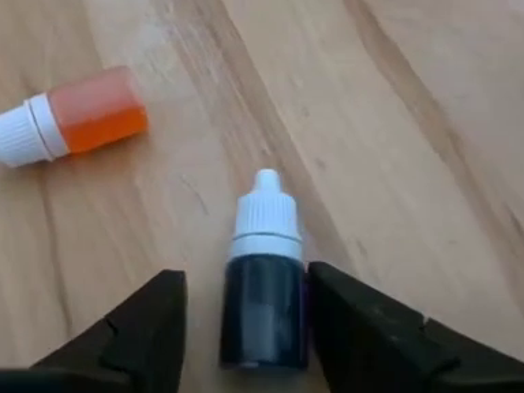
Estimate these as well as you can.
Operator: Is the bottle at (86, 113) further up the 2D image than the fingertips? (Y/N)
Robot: Y
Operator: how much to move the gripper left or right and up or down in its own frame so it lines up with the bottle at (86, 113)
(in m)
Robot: 0.042 m left, 0.037 m up
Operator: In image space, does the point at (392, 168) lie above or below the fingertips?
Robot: above
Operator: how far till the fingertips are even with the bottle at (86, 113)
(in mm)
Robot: 22 mm
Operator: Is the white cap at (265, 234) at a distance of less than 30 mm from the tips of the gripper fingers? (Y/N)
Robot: Y
